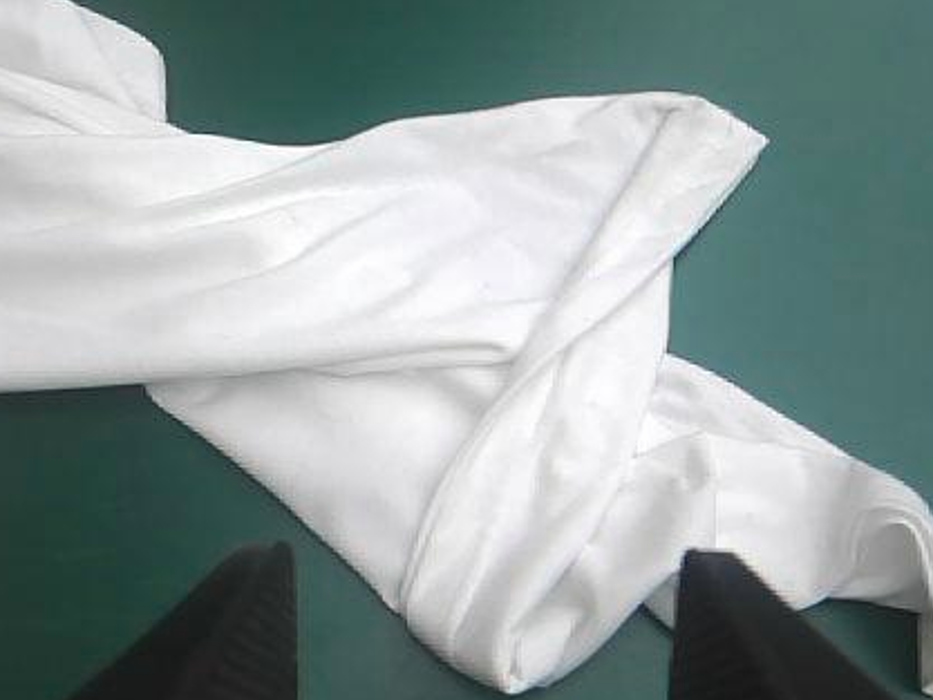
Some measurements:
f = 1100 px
The T-shirt seen at x=316, y=251 is positioned to the gripper's left.
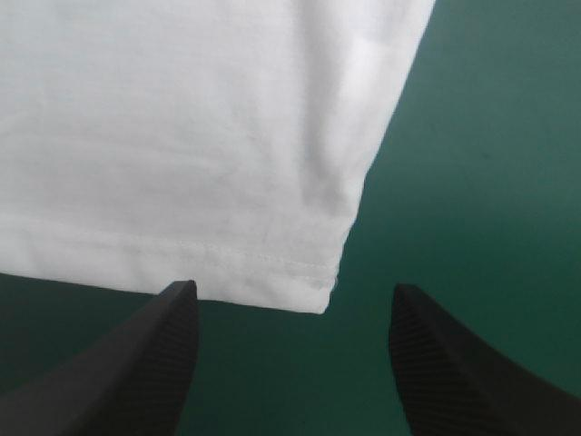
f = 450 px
The T-shirt seen at x=182, y=136 is positioned to the gripper's left.
